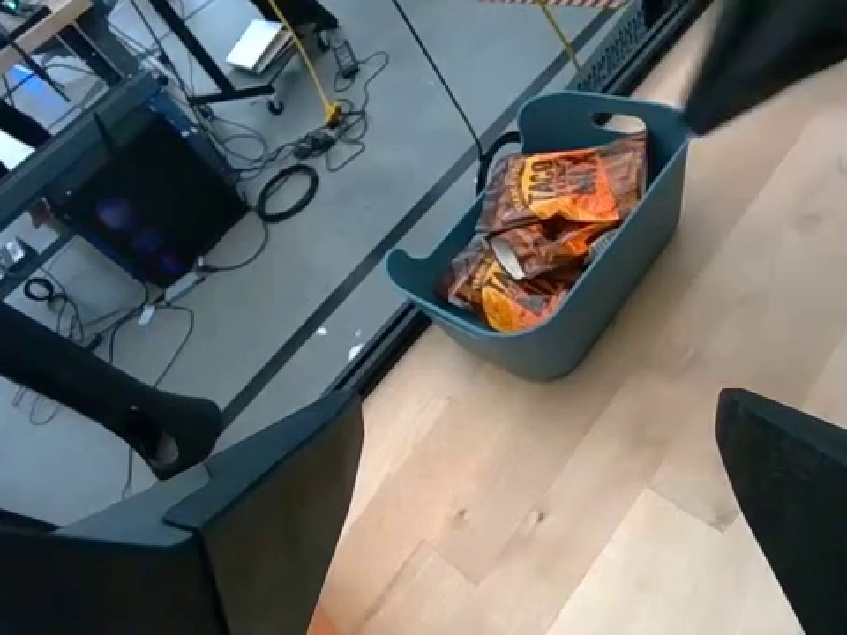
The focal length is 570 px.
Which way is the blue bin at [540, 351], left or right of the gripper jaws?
right
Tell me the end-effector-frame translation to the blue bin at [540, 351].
right by 2.5 centimetres, down by 7.9 centimetres, forward by 22.2 centimetres
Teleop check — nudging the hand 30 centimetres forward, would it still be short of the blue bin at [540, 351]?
no
